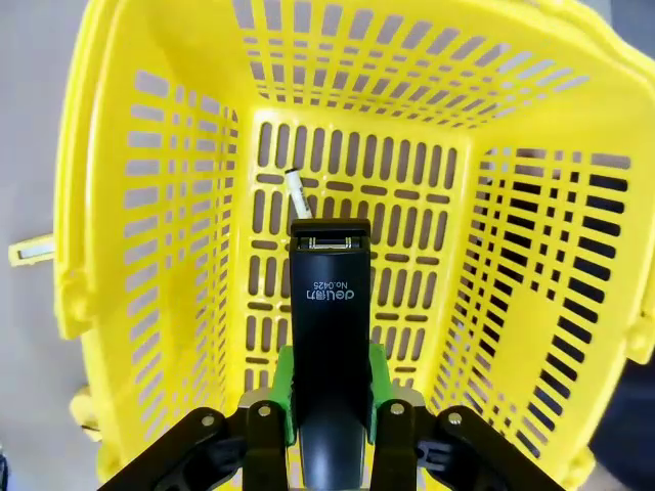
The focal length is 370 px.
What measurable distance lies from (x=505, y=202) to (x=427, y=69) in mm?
122

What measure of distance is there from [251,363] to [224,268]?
0.327ft

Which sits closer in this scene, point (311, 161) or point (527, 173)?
point (527, 173)

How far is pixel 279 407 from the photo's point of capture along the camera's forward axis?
102mm

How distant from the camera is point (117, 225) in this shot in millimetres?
127

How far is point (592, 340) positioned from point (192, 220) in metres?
0.232

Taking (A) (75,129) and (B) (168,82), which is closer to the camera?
(A) (75,129)

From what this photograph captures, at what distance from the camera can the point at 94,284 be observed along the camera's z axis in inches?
4.56

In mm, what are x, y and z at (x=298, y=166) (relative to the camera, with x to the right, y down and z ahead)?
(-23, -70, 288)

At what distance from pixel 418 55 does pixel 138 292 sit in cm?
16.9

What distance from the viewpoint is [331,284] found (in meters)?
0.115

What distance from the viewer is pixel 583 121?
160 mm

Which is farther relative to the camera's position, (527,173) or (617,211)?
(527,173)

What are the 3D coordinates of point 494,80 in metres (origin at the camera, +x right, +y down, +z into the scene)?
(0.087, -0.091, 0.166)

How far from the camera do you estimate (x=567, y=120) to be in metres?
0.172

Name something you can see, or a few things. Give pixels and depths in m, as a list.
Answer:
- white marker (296, 190): 0.279 m

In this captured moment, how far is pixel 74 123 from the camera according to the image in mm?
97

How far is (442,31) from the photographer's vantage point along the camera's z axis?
0.423ft
